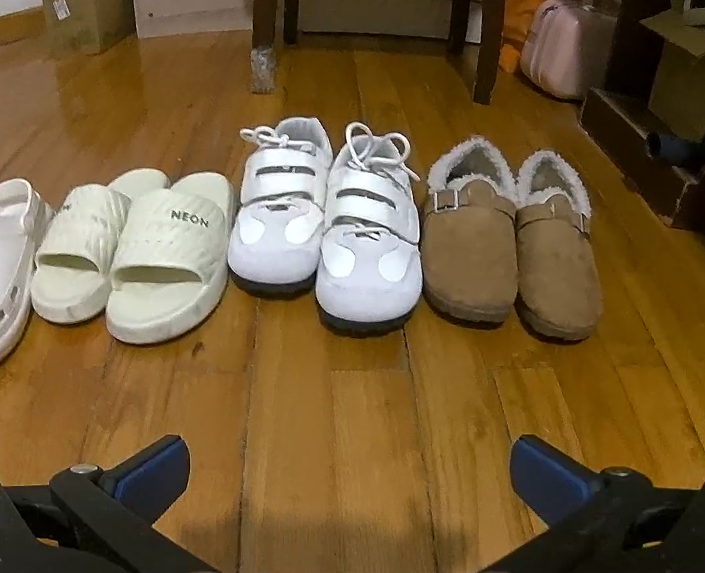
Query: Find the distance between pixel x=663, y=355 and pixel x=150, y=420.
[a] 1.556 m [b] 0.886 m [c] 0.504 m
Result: c
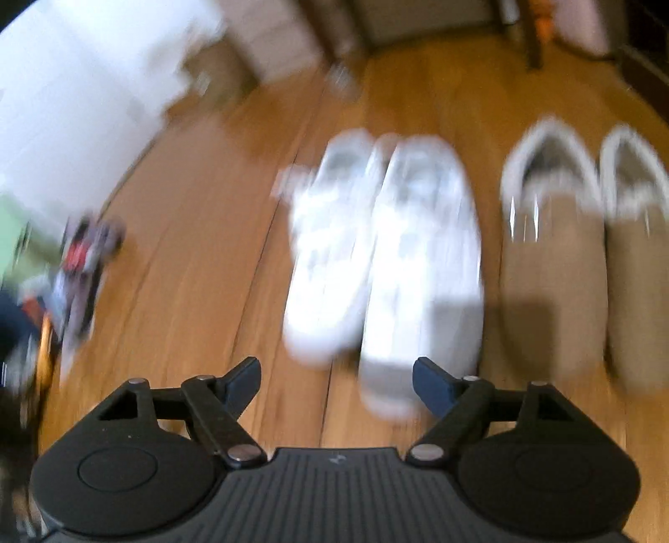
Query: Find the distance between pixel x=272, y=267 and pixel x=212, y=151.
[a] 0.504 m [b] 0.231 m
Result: a
